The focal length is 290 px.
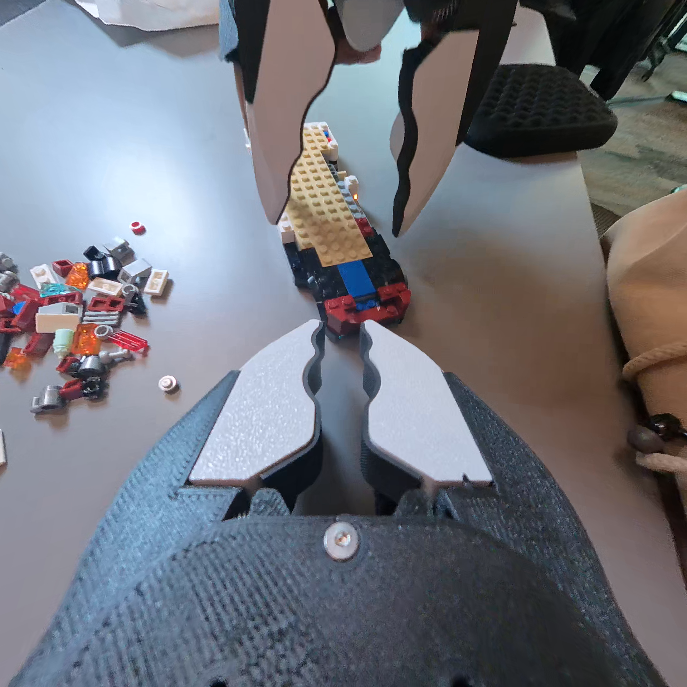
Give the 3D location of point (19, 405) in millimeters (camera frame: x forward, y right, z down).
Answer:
(136, -153, 29)

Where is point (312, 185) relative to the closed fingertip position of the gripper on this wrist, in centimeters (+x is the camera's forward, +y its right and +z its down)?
(5.0, -2.1, -9.8)

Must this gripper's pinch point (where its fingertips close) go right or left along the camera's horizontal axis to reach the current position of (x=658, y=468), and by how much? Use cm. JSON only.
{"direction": "right", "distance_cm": 15.1}

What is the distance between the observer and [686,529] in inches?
5.72

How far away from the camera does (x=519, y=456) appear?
0.069 metres

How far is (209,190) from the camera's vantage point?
21.0cm

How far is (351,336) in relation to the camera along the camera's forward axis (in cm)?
17.2

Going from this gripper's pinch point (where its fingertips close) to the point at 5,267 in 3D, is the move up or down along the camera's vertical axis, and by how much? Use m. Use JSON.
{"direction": "up", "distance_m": 0.034}

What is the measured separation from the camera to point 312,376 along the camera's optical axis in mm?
102

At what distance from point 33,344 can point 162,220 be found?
103mm

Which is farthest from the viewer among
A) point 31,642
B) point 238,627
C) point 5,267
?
point 5,267

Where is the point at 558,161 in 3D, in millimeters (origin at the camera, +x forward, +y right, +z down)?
(275, 205, -174)

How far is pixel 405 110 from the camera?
0.455 ft

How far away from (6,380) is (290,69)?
19.3 centimetres

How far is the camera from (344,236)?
0.583 ft

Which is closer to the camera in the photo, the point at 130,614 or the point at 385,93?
the point at 130,614

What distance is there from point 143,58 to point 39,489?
0.371 metres

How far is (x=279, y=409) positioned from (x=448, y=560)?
5.1 centimetres

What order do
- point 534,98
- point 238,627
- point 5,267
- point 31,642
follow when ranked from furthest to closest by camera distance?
1. point 534,98
2. point 5,267
3. point 31,642
4. point 238,627

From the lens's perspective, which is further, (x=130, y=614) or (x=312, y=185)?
(x=312, y=185)

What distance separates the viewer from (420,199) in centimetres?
16.3

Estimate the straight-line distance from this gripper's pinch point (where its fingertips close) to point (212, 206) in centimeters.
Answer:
14.1

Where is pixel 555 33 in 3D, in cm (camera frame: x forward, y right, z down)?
(70.5, 51.8, -75.9)

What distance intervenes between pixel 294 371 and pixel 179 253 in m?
0.142

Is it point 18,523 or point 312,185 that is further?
point 312,185

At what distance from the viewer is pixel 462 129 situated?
0.467 feet

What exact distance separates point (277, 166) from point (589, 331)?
21.8 cm
